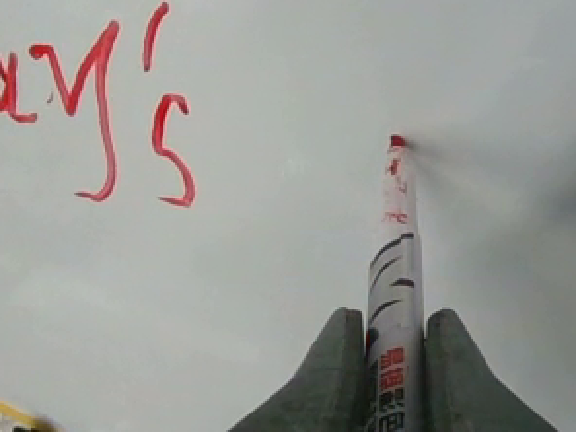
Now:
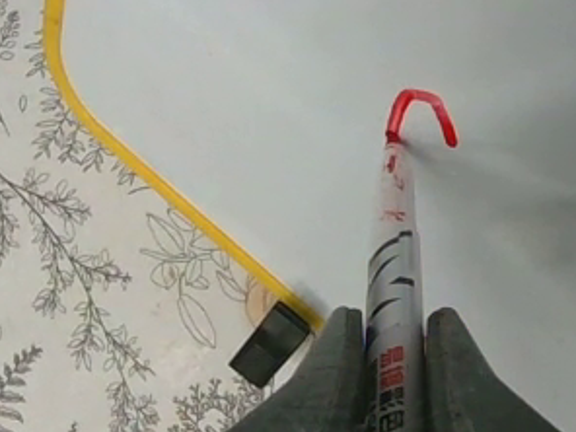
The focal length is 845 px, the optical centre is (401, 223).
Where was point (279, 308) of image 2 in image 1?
out of view
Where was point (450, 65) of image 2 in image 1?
out of view
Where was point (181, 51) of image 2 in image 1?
out of view
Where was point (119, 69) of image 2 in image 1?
out of view
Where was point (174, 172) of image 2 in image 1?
out of view
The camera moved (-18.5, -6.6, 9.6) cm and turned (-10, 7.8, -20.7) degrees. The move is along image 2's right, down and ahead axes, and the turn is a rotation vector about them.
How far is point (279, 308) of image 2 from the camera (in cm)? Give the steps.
In image 1: out of view, so can't triangulate
Depth by eye ~ 24.7 cm
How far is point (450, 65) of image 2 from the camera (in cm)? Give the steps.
In image 1: out of view, so can't triangulate
Depth by eye ~ 17.4 cm
